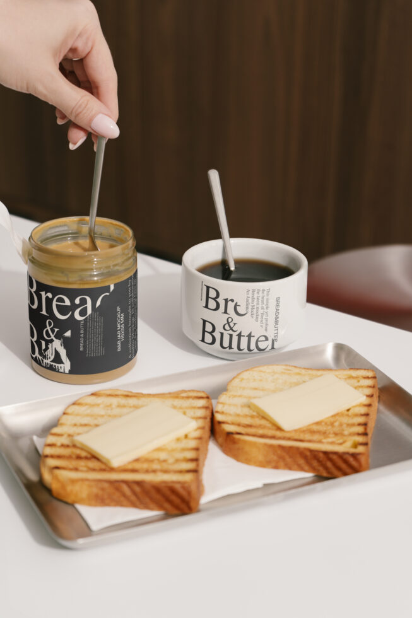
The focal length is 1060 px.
Query: If I'm looking through this camera, how far away is the point at (212,511)?
Result: 0.610 m
Query: What's nearer the camera in this picture, the peanut butter jar @ (82,300) or the grilled toast slice @ (139,475)?
Result: The grilled toast slice
Query: What depth would a depth sensor at the camera report for the white ceramic mug?
Result: 0.762 m
Query: Tell me the distance from the viewpoint to the mug rim @ (246,240).
Result: 0.827 m
Query: Would the point at (274,287) be more than 0.5 m from the camera in this shot?
Result: Yep
Query: Along the viewing direction, how far away is the point at (258,528)?
Result: 0.617 m
Query: Give me the range from the camera to the point at (209,501).
Result: 0.625 m
